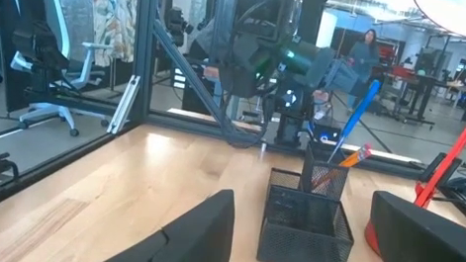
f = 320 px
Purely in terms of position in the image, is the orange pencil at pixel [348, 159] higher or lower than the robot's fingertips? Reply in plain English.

The orange pencil at pixel [348, 159] is higher in the image.

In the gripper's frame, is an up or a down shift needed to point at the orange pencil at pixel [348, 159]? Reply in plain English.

It's down.

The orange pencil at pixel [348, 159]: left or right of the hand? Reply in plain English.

Right!

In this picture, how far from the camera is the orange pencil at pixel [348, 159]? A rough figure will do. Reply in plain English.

It's about 439 millimetres away.

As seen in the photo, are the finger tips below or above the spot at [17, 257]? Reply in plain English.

In the photo, the finger tips are above the spot at [17, 257].

